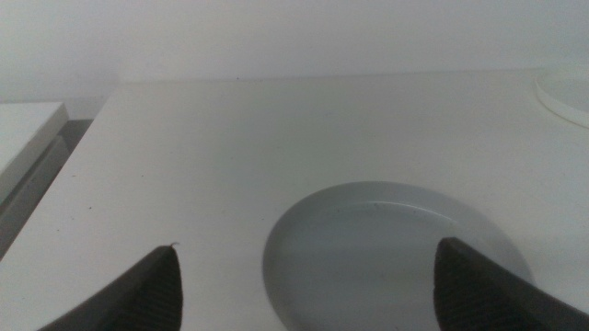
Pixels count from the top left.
Prompt: How far do I shift left or right to line up with the grey bowl located at (396, 249)? Use metres.
Response: right: 0.074 m

Prompt: If the hand keeps moving straight where it points, how far until the fingertips are level with the grey bowl located at (396, 249)? Use metres.
Response: 0.175 m

